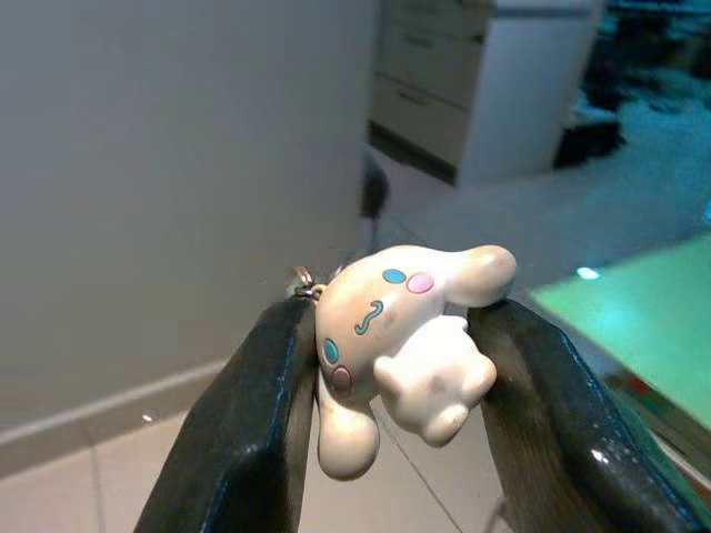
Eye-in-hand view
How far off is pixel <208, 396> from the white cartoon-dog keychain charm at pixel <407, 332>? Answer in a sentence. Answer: The Euclidean distance from the white cartoon-dog keychain charm at pixel <407, 332> to pixel <208, 396> measures 35 millimetres.
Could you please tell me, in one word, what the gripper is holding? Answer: Charm
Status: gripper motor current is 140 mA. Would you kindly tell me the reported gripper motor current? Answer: 140 mA
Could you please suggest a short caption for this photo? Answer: Cute character held between dark fingers
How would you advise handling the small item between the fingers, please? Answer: Grip gently to avoid scratching it
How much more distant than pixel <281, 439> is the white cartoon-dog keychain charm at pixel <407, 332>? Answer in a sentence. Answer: Relative to pixel <281, 439>, the white cartoon-dog keychain charm at pixel <407, 332> is further back by 21 millimetres.
